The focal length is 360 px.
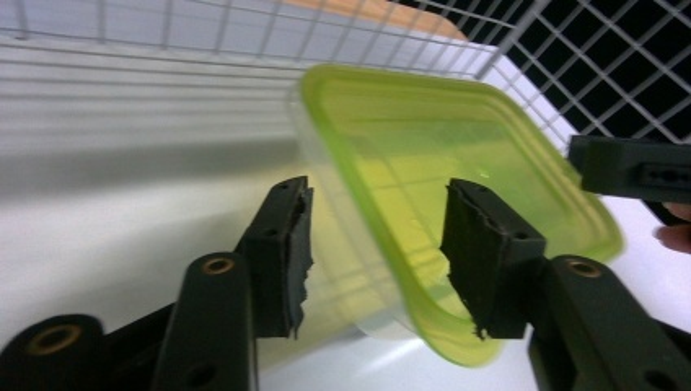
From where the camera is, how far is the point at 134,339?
0.198 ft

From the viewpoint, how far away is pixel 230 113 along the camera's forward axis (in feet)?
0.563

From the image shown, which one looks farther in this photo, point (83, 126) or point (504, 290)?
point (83, 126)

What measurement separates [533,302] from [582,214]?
0.134 m

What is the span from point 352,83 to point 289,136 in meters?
0.046

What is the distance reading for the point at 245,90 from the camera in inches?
7.31

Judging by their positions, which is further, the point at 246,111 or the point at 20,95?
the point at 246,111

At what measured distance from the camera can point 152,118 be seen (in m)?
0.149

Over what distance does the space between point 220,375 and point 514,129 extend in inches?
8.03

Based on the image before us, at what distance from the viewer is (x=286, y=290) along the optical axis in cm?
7.5

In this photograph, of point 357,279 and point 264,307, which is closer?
point 264,307

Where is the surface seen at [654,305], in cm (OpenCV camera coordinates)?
(24.4, 8.7, 27.8)

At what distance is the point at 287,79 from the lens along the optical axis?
0.209m

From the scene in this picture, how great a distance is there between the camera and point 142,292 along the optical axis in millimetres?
111

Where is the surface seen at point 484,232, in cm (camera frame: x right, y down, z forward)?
(3.2, 0.8, 8.1)

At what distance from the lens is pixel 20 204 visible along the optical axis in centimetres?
10.9

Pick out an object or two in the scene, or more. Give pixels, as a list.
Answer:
- container (424, 181)

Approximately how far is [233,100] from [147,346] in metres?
0.140
